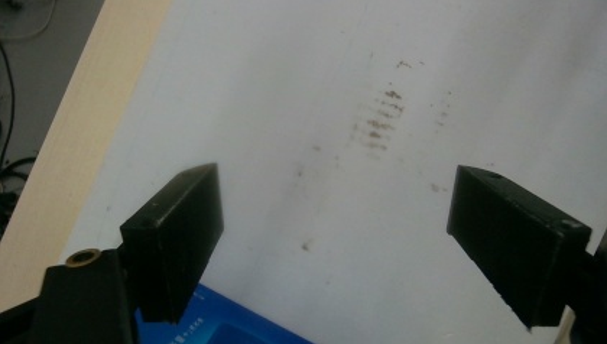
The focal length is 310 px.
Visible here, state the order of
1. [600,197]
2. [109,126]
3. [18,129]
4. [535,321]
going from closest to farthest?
[535,321] < [600,197] < [109,126] < [18,129]

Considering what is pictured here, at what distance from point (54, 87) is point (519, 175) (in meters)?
1.40

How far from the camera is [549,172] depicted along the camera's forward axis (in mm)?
302

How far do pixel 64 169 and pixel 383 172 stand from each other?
366 mm

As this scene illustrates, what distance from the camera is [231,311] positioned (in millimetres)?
322

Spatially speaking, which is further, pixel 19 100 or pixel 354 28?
pixel 19 100

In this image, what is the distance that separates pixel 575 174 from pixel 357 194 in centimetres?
21.0

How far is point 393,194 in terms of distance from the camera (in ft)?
1.03

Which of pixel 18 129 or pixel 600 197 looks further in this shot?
pixel 18 129

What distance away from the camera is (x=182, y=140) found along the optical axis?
1.108ft

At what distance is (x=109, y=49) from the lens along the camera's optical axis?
36.1 cm

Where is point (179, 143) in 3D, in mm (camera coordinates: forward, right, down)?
(338, -134, -31)

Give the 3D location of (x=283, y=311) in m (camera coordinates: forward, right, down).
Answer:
(0.322, -0.020, 0.144)

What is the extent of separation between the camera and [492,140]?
1.009 feet

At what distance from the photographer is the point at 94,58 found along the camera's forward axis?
1.191 ft

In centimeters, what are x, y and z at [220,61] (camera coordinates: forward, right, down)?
(33.7, -9.0, -11.9)

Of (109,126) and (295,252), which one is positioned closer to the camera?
(295,252)

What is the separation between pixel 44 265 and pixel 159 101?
0.24m

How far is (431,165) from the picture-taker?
12.30 inches

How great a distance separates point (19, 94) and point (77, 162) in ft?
3.63

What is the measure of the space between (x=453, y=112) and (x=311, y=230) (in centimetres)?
18.6

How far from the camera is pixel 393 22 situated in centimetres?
32.1

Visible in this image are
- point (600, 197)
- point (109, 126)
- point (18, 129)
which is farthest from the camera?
point (18, 129)
